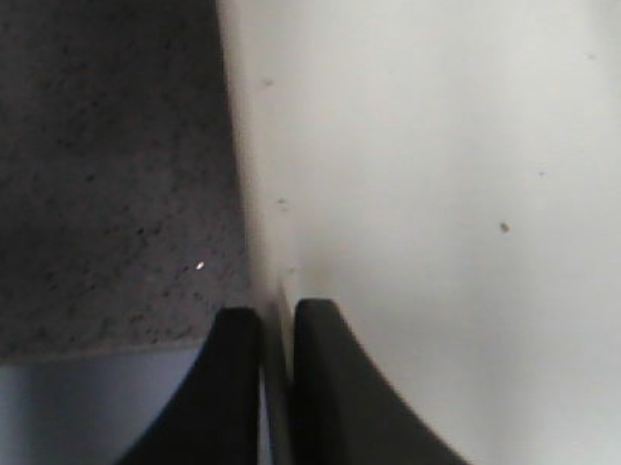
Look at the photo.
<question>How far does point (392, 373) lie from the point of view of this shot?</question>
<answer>14.4 cm</answer>
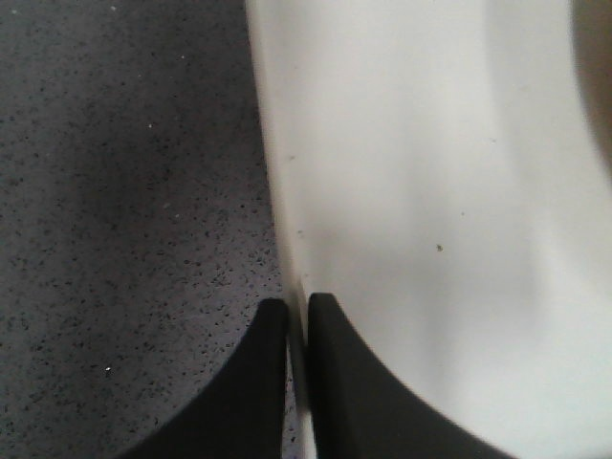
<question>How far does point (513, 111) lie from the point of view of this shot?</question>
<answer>14.3 cm</answer>
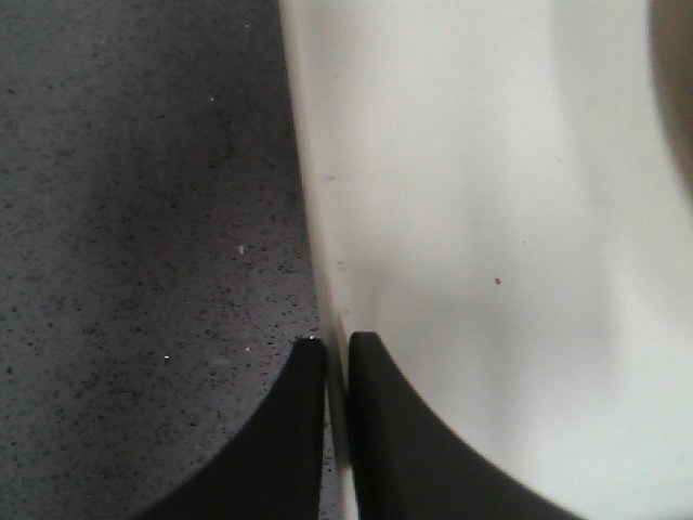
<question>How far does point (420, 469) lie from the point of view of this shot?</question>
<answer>6.9 cm</answer>
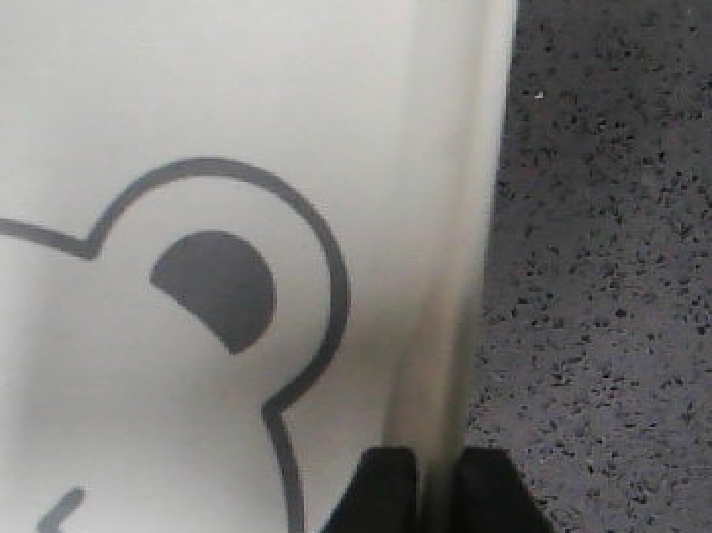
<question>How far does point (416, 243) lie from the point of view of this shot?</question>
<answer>13.6 cm</answer>
